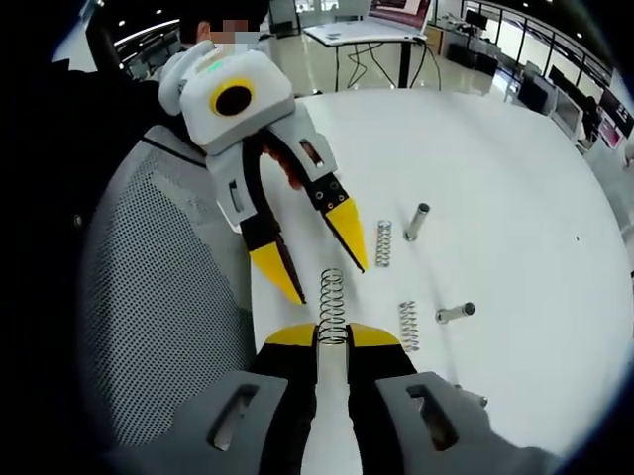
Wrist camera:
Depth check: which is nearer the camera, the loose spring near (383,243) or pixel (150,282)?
pixel (150,282)
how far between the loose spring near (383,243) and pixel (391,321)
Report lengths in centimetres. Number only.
8.6
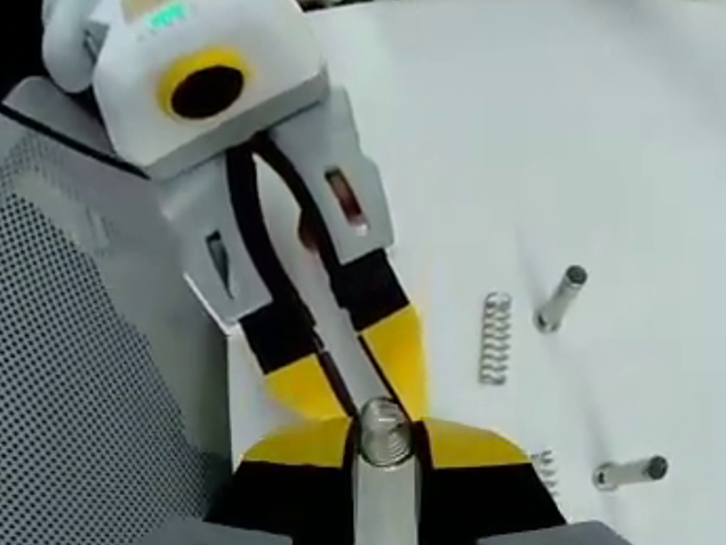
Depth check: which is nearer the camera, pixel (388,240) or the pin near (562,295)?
pixel (388,240)
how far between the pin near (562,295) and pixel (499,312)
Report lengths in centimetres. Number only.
5.2
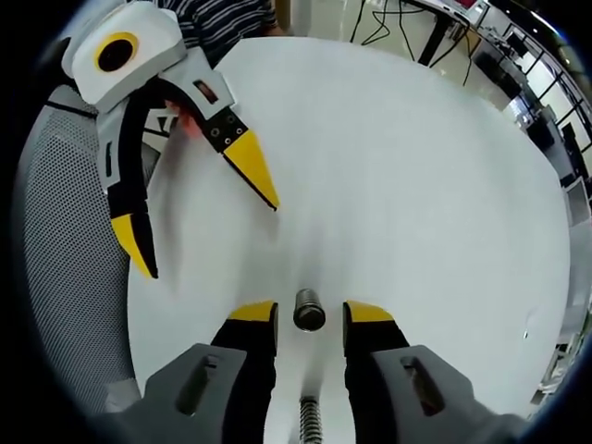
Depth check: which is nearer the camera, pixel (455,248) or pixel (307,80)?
pixel (455,248)
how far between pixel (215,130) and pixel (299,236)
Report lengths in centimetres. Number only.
9.6
